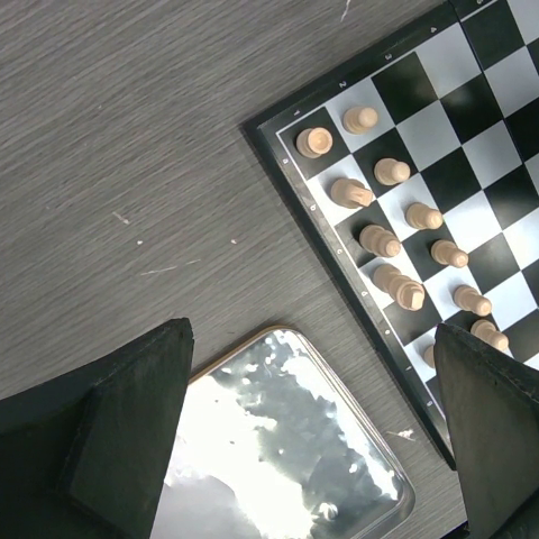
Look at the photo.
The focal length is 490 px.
**Is the gripper currently to the right of the board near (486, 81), so that it must move left?**
No

**Report the depth value at the board. Give it in meters. Use a full sentence.**
Looking through the camera, the board is about 0.296 m away.

**Looking down the gripper's axis, how far ahead of the tips is the shiny silver tray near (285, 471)? Give it in meters. Use a full sentence.**
Moving straight along its axis, the tool tip reaches the level of the shiny silver tray after 0.029 m.

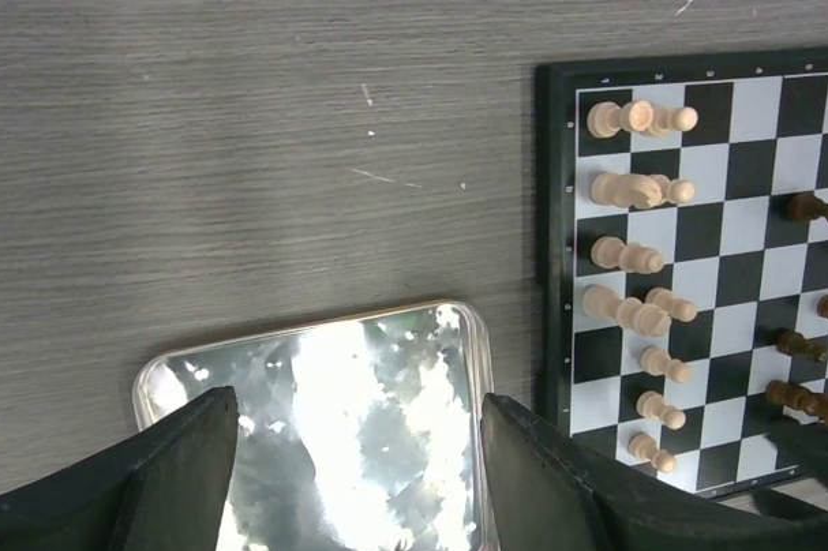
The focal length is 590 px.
**Is the gripper currently to the right of the board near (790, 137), so that it must move left?**
No

**Report the depth value at the board. Give it in meters. Use a full sentence.**
Looking through the camera, the board is about 0.332 m away.

**Looking down the gripper's axis, how far ahead of the tips is the silver tray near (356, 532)? Give it in meters. Use a full sentence.**
Moving straight along its axis, the tool tip reaches the level of the silver tray after 0.049 m.

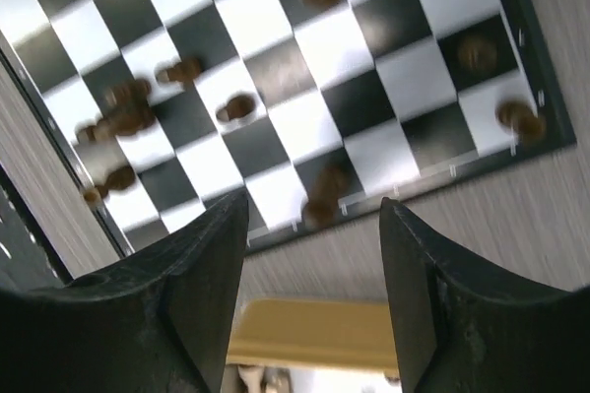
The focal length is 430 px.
**Is the gripper currently to the right of the dark pawn near (518, 117), so that it must move left?**
No

**Report the depth value at the dark pawn near (518, 117). Give it in meters. Use a full sentence.**
Looking through the camera, the dark pawn near (518, 117) is about 0.186 m away.

